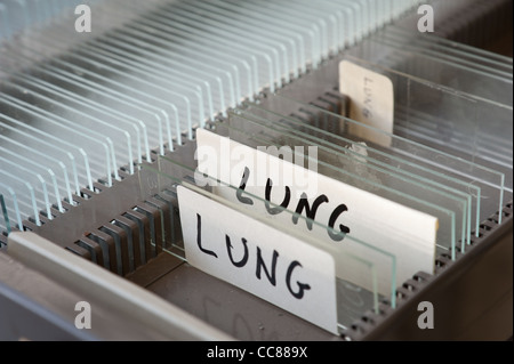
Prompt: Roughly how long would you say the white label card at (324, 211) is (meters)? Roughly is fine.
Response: 0.06 meters

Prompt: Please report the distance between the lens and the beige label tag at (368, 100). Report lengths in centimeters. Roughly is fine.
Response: 45 centimeters

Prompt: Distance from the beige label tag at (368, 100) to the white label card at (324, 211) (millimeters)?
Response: 75 millimeters

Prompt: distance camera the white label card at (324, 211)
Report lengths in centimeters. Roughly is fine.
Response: 38 centimeters

